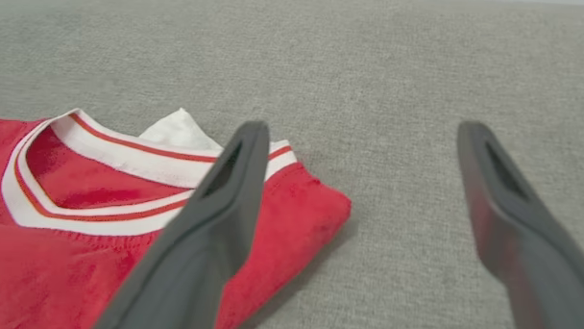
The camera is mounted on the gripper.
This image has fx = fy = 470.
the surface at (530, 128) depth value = 26.0 cm
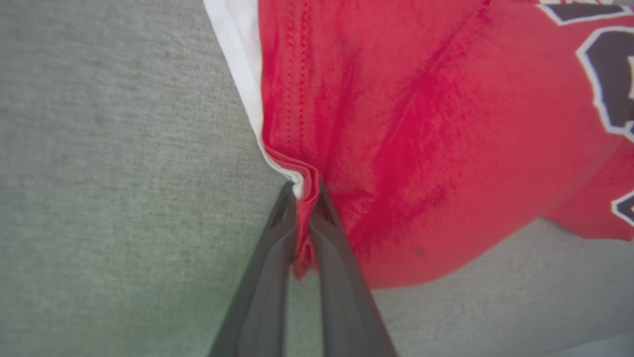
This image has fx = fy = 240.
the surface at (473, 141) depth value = 11.9 cm
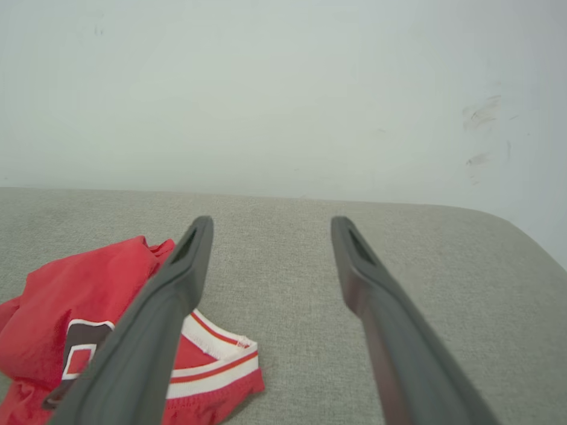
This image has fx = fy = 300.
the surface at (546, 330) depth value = 27.4 cm
